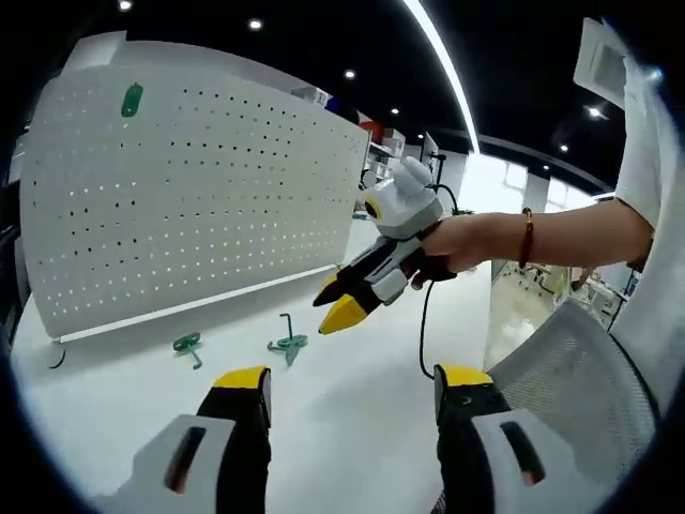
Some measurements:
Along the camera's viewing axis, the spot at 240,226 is 0.345 m out.
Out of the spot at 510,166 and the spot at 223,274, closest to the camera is the spot at 223,274.
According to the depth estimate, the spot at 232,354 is 0.248 m from the camera.
